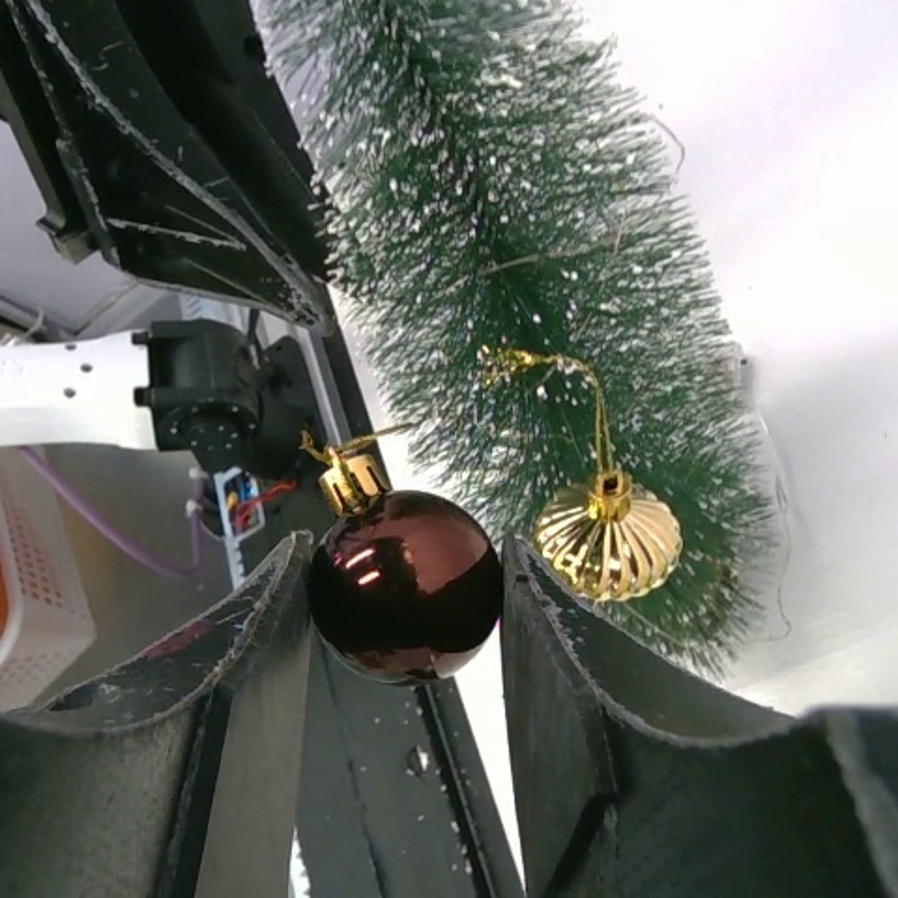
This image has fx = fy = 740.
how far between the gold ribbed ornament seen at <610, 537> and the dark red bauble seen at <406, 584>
87 mm
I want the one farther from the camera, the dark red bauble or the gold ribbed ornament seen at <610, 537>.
the gold ribbed ornament
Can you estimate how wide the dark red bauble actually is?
35 mm
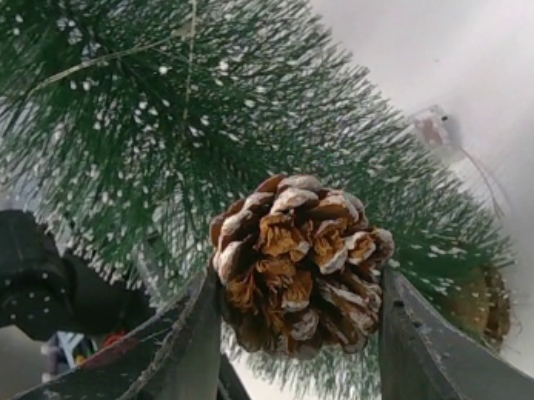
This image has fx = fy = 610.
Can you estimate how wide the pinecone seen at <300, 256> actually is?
36 mm
